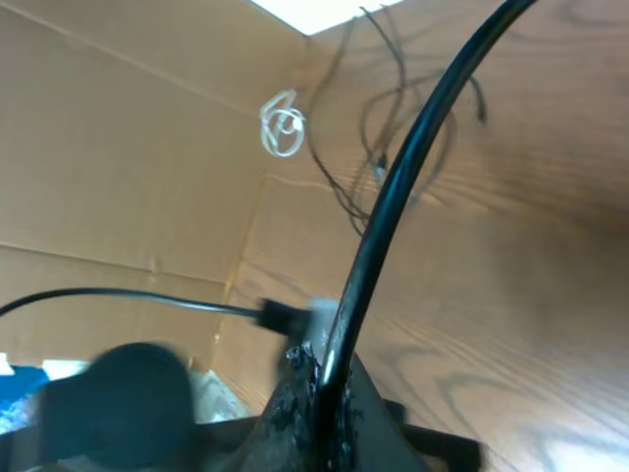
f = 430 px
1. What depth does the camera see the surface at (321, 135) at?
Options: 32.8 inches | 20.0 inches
32.8 inches
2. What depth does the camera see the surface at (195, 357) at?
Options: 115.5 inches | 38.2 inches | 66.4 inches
38.2 inches
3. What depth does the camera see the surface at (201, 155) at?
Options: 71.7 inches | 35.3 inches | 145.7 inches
35.3 inches
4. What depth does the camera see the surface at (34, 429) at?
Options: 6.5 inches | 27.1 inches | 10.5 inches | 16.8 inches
6.5 inches
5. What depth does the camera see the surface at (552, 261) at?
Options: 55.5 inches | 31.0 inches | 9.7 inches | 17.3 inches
17.3 inches
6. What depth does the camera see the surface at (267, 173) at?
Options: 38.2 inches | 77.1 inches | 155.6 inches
38.2 inches
